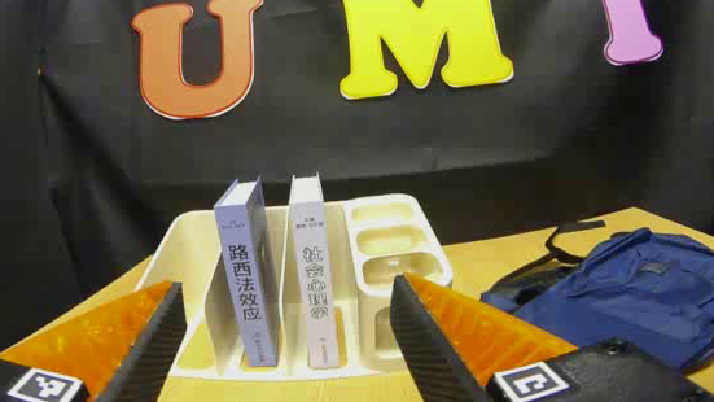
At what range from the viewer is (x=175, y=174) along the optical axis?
2.600 feet

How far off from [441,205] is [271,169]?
0.34 meters

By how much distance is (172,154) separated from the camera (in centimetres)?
78.3

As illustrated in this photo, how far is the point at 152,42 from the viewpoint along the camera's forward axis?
2.361 ft

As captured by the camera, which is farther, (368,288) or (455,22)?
(455,22)

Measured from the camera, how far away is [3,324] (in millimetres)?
619

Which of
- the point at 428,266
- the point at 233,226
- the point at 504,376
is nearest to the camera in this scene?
the point at 504,376

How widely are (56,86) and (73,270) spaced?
512 millimetres

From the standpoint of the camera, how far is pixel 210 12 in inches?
28.16

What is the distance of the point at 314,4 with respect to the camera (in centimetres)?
71.2

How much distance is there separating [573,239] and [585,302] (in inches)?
13.16

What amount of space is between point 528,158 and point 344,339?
1.672 feet

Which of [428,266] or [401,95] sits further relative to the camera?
[401,95]

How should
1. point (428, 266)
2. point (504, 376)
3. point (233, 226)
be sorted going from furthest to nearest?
point (428, 266) > point (233, 226) > point (504, 376)

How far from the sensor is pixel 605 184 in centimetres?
77.0

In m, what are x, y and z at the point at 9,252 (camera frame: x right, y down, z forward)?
(-0.725, 0.182, 0.653)

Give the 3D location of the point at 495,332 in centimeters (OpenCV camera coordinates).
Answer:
(4.4, 4.8, 11.7)

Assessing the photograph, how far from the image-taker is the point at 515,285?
509mm

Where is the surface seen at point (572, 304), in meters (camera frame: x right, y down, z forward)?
(0.264, 0.156, 0.442)

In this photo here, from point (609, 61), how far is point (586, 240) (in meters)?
0.40

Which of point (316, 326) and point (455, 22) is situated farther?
point (455, 22)

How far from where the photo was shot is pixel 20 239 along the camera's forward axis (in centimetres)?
68.0

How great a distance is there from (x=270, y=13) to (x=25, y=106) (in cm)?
60.9
